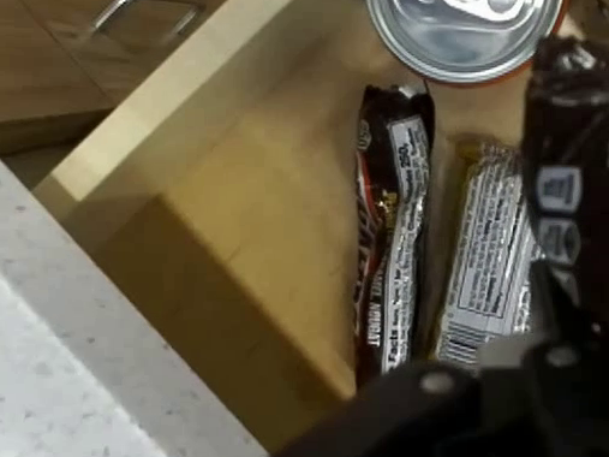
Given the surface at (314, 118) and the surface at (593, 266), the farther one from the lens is the surface at (314, 118).
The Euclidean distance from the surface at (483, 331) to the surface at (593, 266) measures 18 centimeters.
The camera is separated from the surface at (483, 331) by 31 centimeters.
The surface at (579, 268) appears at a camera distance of 13 centimeters.
